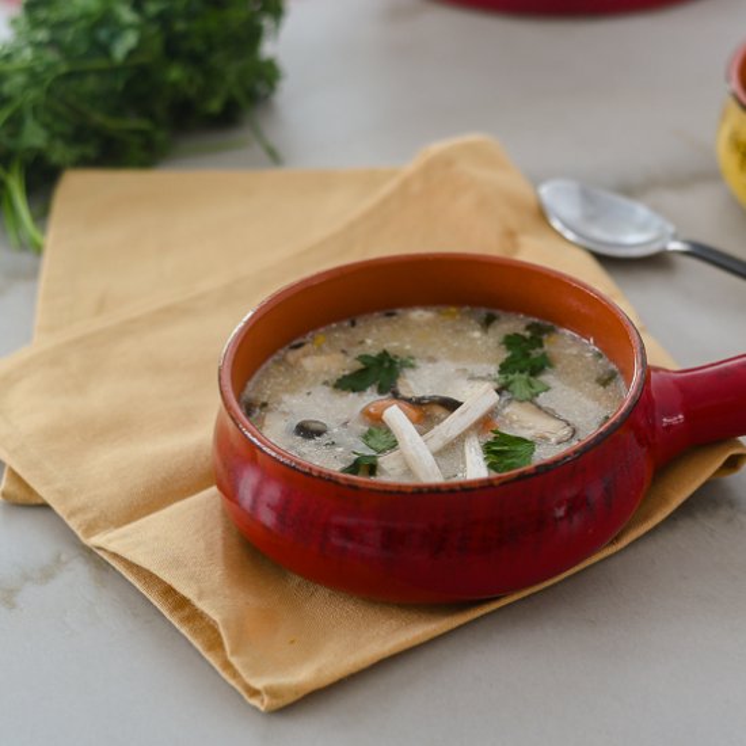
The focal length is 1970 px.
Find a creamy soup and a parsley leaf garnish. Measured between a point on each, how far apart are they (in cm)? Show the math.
Creamy soup: at (433, 394), depth ≈ 67.8 cm
Parsley leaf garnish: at (375, 372), depth ≈ 68.7 cm
Difference across the image ≈ 2.1 cm
Depth difference = 68.7 - 67.8 = 0.9 cm
Straight-line distance = √(difference across the image² + depth difference²) = √(2.1² + 0.9²) = 2.3 cm
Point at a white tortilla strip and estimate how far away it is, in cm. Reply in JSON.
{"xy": [449, 426], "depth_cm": 64.6}
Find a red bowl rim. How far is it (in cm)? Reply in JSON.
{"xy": [422, 484], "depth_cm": 59.5}
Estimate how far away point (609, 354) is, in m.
0.687
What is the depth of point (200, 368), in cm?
75.2
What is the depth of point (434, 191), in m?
0.839
